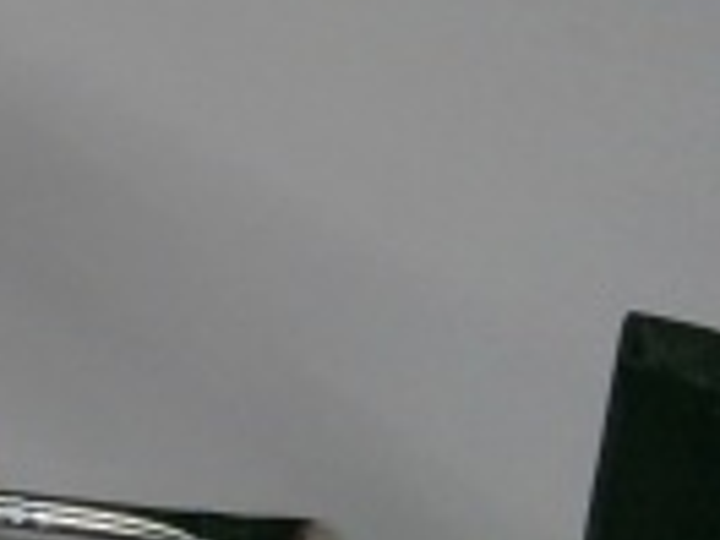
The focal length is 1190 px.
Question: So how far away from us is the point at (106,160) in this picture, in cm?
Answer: 24.2 cm.

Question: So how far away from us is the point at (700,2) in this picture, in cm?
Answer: 30.8 cm.

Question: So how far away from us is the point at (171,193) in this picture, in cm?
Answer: 23.9 cm.

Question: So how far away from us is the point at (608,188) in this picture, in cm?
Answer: 25.9 cm.

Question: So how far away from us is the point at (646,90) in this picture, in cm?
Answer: 28.3 cm.

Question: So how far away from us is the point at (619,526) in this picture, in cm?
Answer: 10.4 cm.

